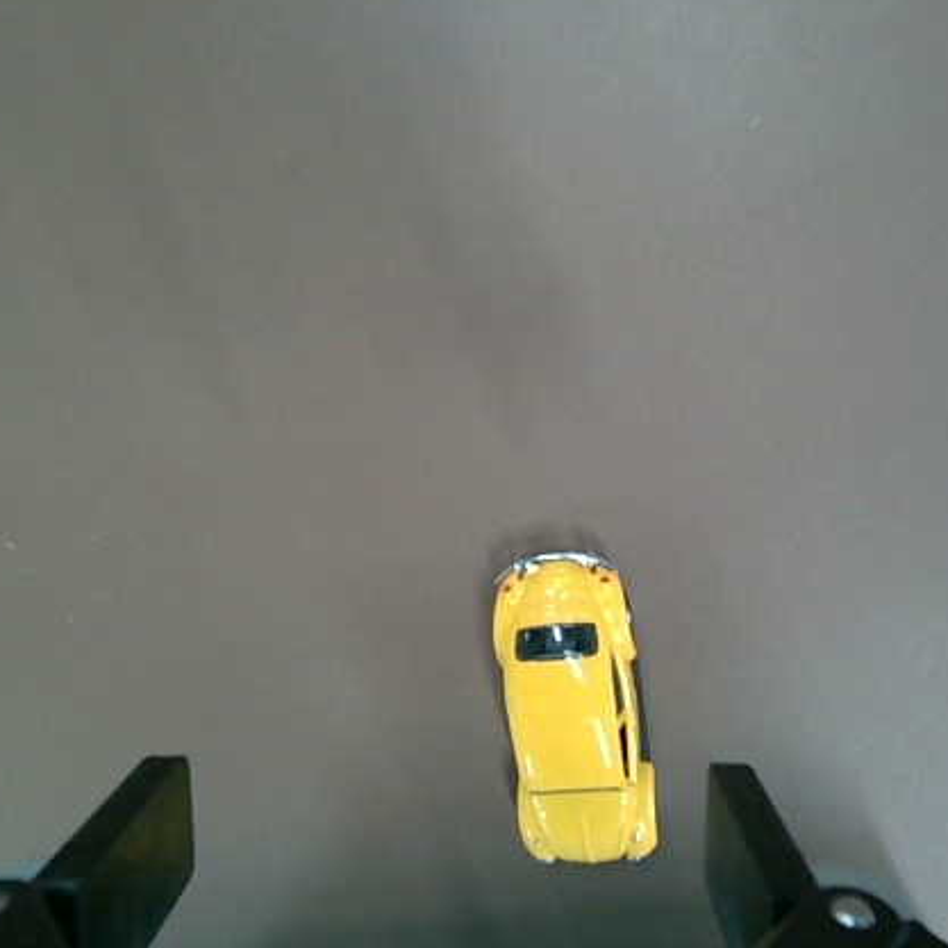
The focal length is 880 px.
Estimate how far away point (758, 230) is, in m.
0.274
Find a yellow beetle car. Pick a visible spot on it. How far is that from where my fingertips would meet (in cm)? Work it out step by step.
Where the fingertips would meet: at (456, 783), depth ~ 16.4 cm
Yellow beetle car: at (571, 701), depth ~ 27.0 cm
Ahead = object depth - fingertip depth = 27.0 - 16.4 = 10.6 cm
Right of the fingertips ~ 2.8 cm
Down from the fingertips ~ 1.4 cm
Total distance = sqrt(ahead**2 + right**2 + down**2) = sqrt(10.6**2 + 2.8**2 + 1.4**2) = 11.1 cm
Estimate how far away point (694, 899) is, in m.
0.310
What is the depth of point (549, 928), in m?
0.320
